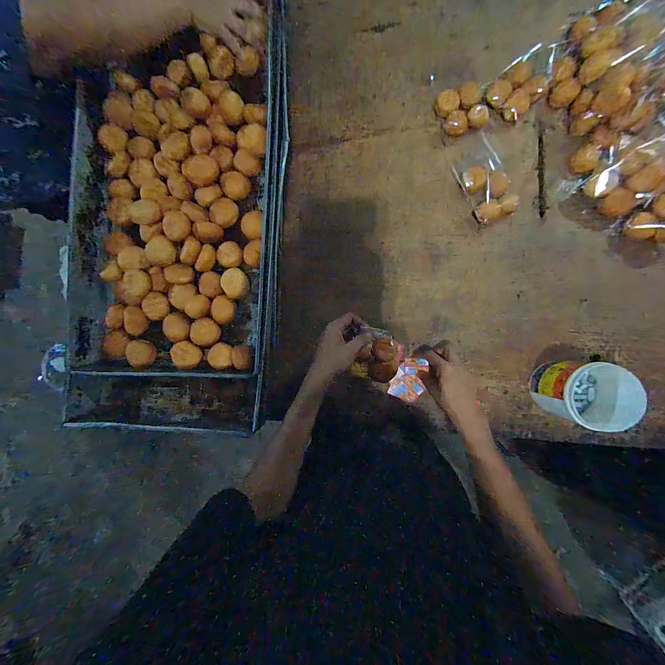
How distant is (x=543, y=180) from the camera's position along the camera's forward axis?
0.611 meters

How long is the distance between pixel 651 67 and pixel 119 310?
41.97 inches

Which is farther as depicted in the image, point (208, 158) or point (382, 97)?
point (382, 97)

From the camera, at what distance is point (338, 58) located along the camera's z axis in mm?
670

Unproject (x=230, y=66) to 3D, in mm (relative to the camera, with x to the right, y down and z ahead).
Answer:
(-194, -508, 550)

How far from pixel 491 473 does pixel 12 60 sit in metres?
1.008

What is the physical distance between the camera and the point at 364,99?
26.23 inches

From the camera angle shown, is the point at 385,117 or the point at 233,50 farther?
the point at 385,117

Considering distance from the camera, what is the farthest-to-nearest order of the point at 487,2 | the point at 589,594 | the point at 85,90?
the point at 487,2, the point at 85,90, the point at 589,594

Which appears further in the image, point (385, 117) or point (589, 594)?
point (385, 117)

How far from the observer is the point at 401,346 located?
62.0 centimetres

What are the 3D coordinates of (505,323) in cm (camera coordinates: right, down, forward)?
(36.4, -1.9, 60.7)

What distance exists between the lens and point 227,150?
21.47 inches

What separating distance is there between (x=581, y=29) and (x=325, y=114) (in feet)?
1.783

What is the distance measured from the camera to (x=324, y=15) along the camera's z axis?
2.206 feet

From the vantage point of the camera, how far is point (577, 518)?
524 mm

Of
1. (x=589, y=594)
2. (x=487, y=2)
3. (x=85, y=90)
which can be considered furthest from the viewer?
(x=487, y=2)

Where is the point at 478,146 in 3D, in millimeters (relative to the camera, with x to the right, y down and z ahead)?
(309, -394, 612)

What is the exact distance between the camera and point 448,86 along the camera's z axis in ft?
2.096

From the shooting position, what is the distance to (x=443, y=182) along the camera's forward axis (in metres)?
0.629

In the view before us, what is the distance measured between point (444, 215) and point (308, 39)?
51.9cm

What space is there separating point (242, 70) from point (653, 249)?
879mm

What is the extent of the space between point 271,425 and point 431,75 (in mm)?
810
